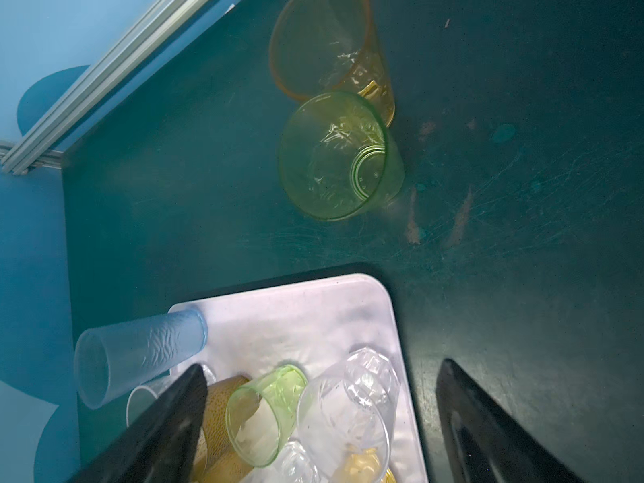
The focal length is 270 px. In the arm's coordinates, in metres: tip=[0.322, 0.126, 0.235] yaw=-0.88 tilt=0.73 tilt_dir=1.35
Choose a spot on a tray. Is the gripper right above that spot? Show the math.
Tray: at (303, 324)
Spot straight below the gripper: (411, 289)
Offset right in the image: about -0.132 m
Offset up in the image: about -0.049 m
Image right, in the arm's axes = (cos(yaw), sin(yaw)) = (cos(-0.88), sin(-0.88)) = (0.637, -0.771)
Image up, in the arm's axes = (-sin(yaw), cos(yaw)) = (0.771, 0.637)
Move = offset right * image right + offset up * image up = -0.132 * (0.637, -0.771) + (-0.049) * (0.771, 0.637) = (-0.122, 0.071) m
New position = tip + move = (0.322, 0.126) + (-0.122, 0.071) = (0.200, 0.197) m
Length of the move = sqrt((-0.122)^2 + 0.071^2) = 0.141 m
Lined up (within 0.02 m)? 0.141 >= 0.02, so no
